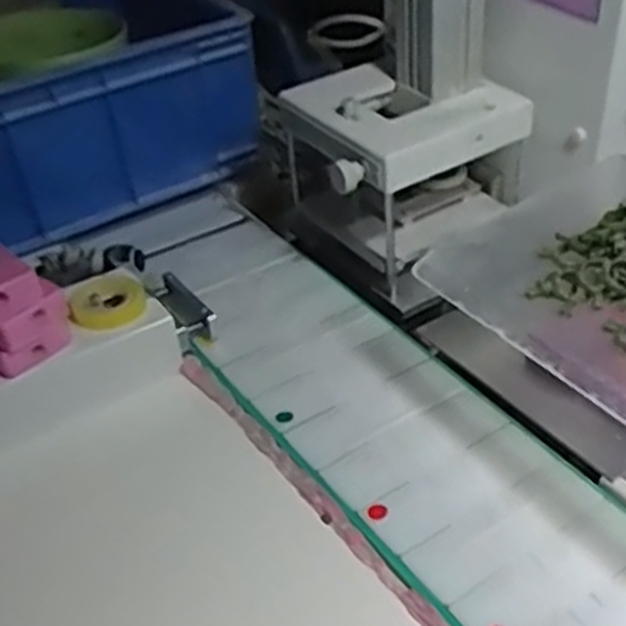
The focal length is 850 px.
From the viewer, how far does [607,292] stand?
42.3 centimetres

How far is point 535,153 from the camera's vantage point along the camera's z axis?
24.04 inches

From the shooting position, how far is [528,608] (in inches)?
15.29

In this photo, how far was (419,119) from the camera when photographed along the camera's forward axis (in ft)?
1.956

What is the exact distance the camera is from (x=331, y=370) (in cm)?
53.8

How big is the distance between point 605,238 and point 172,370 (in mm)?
275

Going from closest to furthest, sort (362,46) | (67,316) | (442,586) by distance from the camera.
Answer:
(442,586), (67,316), (362,46)

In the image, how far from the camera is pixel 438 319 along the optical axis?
58.9cm

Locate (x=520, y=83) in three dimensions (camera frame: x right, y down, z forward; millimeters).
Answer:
(145, -155, 604)

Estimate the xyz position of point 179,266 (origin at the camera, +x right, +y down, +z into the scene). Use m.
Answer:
(-0.095, -0.031, 0.646)

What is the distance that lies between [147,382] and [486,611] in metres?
0.259

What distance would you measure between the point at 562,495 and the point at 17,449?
313 millimetres

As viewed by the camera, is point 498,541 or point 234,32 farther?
point 234,32

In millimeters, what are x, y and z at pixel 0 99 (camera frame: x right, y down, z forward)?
(-196, -132, 593)

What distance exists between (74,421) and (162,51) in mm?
285

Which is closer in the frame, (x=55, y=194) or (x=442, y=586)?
(x=442, y=586)

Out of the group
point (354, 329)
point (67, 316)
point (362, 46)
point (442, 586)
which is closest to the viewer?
point (442, 586)

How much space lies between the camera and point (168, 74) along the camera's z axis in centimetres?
67.0

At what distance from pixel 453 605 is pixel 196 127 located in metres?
0.450

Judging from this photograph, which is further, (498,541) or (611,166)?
(611,166)

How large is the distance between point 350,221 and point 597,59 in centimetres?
20.1

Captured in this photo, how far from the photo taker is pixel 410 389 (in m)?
0.522

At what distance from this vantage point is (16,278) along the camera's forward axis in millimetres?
473
